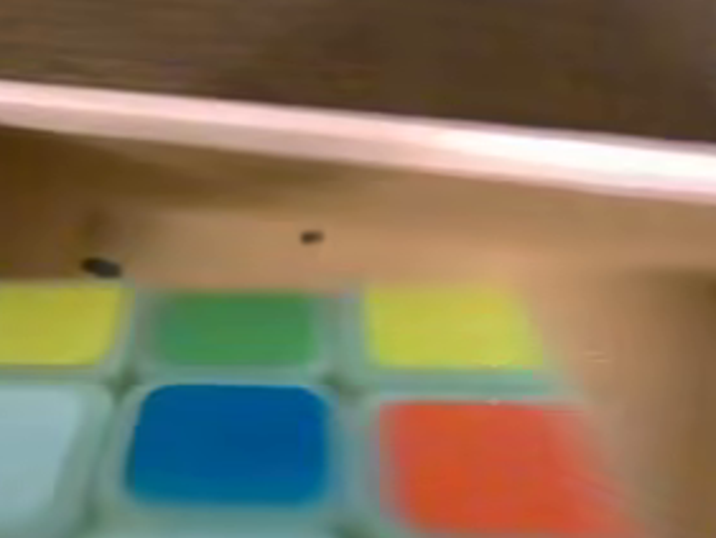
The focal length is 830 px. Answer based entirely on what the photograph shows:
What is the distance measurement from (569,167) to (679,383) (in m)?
0.115

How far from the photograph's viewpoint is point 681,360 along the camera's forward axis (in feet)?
0.632

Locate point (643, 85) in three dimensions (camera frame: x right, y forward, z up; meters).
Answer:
(0.062, 0.197, 0.041)

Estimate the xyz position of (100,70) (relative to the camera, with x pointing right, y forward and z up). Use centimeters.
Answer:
(-6.0, 18.5, 4.6)

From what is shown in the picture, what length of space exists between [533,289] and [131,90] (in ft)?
0.330

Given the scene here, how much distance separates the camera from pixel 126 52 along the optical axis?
185mm

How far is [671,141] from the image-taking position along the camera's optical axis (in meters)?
0.197

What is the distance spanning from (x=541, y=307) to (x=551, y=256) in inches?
0.45

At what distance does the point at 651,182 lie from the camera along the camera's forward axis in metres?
0.095

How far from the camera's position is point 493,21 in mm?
194

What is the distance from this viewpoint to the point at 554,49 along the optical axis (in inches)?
7.68

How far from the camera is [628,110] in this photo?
7.72 inches

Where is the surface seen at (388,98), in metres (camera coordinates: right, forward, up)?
(0.006, 0.191, 0.038)

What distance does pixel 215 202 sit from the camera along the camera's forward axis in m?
0.175

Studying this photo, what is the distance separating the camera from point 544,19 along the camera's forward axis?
0.640 ft

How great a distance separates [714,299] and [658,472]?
1.55 inches

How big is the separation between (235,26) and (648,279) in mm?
107
